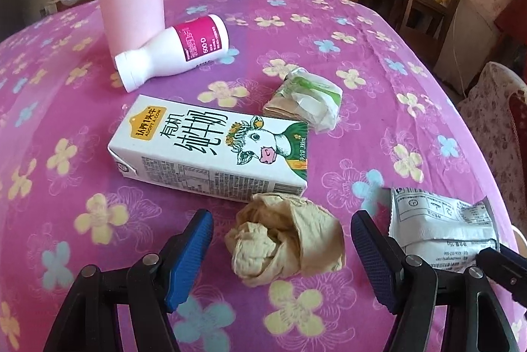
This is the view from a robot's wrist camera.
How far does the crumpled beige paper ball lie from the point of view of this shot? Give it in centimetres. Digits only. (Use "not visible" if it's out of view.)
9.9
Range to the white milk carton at pixel (210, 150)? Give it in centimetres. Digits only. (Use "not visible" if it's out of view.)
11.9
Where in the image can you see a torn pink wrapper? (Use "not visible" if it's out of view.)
not visible
Can you see a white-and-magenta bottle? Reply YES or NO.
YES.
Locate the green-white wrapper and estimate the distance from the camera (centimetres). (Use "not visible" if it's out of view.)
(308, 99), 15.9 cm
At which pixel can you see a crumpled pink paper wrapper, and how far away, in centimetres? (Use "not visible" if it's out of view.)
not visible
